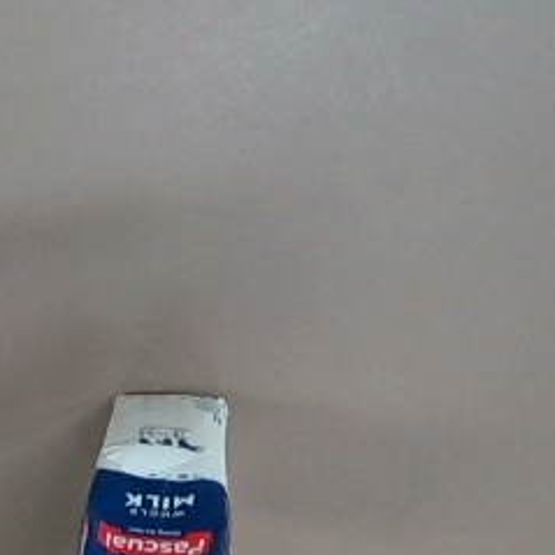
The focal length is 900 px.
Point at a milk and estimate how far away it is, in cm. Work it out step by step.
Location: (156, 532)
Opposite edges: (81, 531), (231, 550)
Span in the image = √((231 − 81)² + (550 − 531)²) = 151 px
Physical span ≈ 7.3 cm
Distance = focal length × physical span ÷ span in the image = 900 × 7.3 ÷ 151 = 43.5 cm
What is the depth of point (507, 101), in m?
0.553
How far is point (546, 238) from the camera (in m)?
0.569
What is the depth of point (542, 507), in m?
0.604
